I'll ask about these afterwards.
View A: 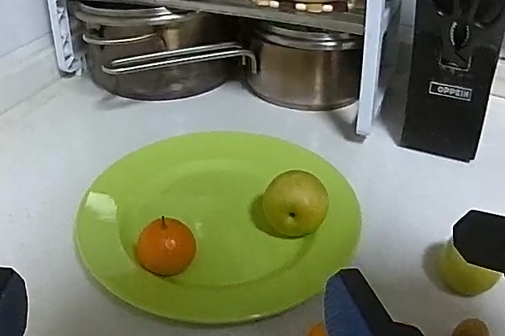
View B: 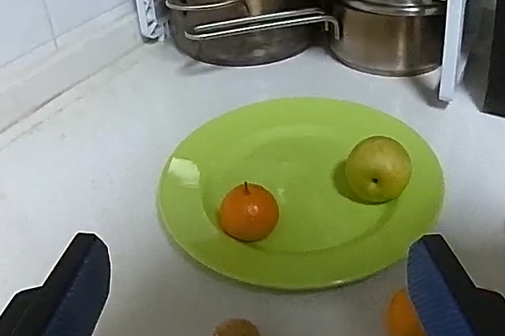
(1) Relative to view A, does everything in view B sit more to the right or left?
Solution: Right.
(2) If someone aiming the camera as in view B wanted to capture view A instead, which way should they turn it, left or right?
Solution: Right.
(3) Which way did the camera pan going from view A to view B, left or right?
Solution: Left.
